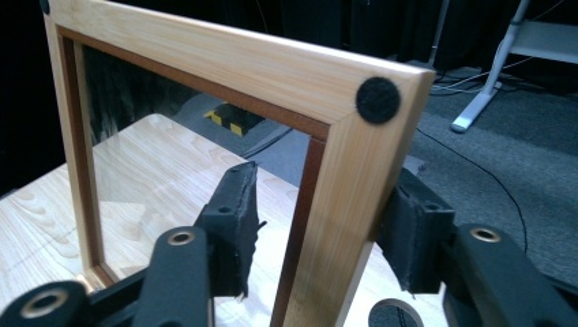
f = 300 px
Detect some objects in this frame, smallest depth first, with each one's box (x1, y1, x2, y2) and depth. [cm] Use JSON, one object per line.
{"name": "white metal stand", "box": [451, 0, 578, 132], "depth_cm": 129.9}
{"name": "black cable", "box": [500, 76, 578, 101], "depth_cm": 159.1}

